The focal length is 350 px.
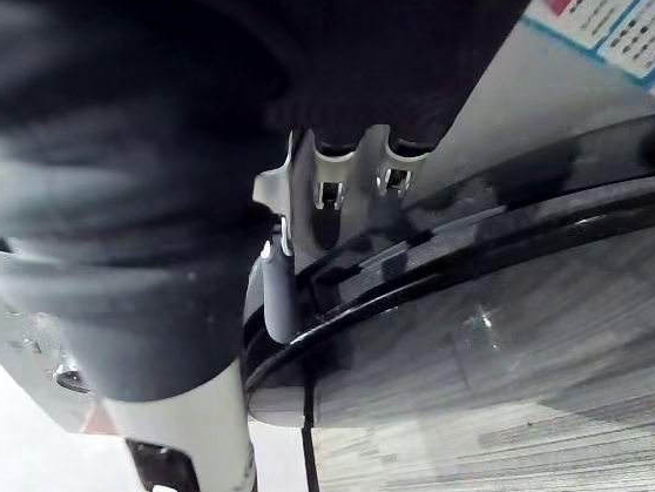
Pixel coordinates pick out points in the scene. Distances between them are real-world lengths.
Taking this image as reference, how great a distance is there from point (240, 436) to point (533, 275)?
0.133 meters

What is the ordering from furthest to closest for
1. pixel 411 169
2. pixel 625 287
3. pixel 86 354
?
pixel 625 287, pixel 411 169, pixel 86 354

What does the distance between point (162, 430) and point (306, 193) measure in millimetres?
110

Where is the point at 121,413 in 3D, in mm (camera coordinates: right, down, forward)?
(-39, 32, 64)

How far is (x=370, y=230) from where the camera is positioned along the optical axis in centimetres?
16.0

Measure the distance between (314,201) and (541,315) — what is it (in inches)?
4.96

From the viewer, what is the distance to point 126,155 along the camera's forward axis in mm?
43

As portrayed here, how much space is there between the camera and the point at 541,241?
5.47 inches

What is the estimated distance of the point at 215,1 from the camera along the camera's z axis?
4.4cm

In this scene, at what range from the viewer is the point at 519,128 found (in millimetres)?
126

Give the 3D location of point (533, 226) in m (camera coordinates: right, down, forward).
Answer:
(0.075, -0.007, 0.134)

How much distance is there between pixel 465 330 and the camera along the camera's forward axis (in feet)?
0.581

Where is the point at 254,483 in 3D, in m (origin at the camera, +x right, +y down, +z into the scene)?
(-0.019, 0.062, 0.088)

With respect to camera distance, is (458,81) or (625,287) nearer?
(458,81)

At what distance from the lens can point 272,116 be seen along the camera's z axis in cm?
6.2

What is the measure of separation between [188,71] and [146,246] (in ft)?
0.078

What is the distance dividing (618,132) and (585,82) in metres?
0.026

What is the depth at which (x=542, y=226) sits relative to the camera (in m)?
0.135

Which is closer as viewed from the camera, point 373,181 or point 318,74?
point 318,74

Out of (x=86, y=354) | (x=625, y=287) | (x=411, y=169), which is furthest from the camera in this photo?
(x=625, y=287)

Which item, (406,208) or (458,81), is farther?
(406,208)

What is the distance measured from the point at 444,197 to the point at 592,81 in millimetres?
58

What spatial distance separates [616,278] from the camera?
0.527ft
